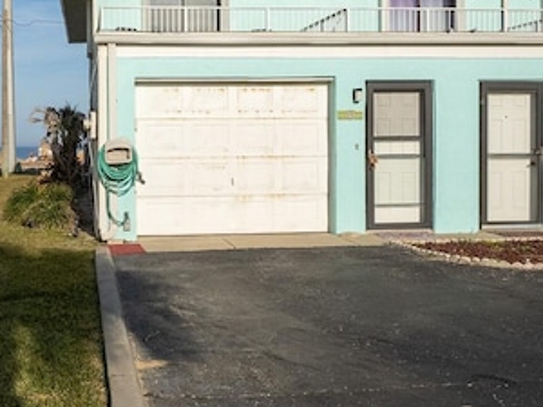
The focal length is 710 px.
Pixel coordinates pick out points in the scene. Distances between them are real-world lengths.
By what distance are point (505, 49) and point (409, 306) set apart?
6.49 meters

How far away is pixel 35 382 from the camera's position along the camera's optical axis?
439cm

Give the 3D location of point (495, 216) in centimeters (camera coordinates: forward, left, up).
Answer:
(1234, -357, -18)

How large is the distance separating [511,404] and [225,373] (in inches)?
68.3

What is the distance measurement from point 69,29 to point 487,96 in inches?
493

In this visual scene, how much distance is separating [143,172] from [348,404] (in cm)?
716

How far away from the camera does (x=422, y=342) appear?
5.77m

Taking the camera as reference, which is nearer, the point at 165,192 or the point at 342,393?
the point at 342,393

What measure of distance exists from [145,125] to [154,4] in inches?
157

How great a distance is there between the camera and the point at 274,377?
4.85 m

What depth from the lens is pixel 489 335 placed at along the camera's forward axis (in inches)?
238

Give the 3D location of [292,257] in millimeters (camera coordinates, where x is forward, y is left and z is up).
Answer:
(9499, -247, -697)

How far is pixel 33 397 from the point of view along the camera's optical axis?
415 centimetres

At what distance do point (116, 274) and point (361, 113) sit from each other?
16.6 feet

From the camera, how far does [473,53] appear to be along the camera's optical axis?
11794 millimetres

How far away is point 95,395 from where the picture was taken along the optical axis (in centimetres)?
426

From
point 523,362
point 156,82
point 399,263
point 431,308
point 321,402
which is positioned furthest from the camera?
point 156,82

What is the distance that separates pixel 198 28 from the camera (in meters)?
14.2

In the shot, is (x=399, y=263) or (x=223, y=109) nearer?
(x=399, y=263)

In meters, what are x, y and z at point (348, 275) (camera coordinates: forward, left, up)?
(8.39, -0.84, -0.81)

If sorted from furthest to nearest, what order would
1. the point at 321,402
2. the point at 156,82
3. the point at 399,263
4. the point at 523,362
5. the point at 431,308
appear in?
the point at 156,82 > the point at 399,263 > the point at 431,308 > the point at 523,362 > the point at 321,402

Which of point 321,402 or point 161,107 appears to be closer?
point 321,402

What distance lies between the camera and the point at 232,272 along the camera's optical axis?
27.8ft
